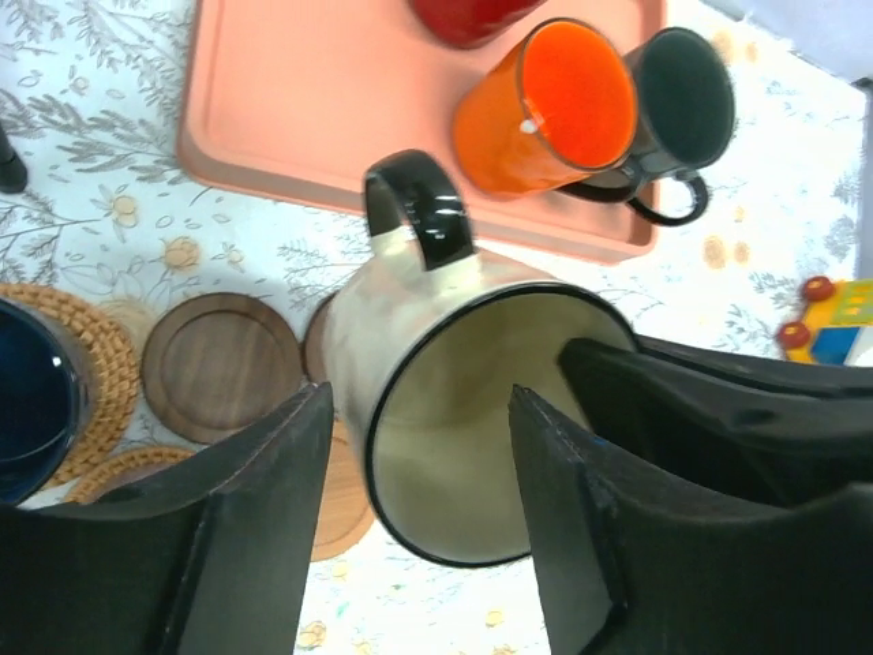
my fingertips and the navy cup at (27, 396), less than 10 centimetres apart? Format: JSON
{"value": false}

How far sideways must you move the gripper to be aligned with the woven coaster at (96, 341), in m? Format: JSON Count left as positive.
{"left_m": 0.176}

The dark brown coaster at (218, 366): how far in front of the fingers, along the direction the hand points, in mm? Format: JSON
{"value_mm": 101}

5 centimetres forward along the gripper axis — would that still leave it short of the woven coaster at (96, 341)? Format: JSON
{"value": true}

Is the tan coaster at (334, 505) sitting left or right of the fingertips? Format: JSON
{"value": "left"}

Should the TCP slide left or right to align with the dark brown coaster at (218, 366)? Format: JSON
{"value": "left"}

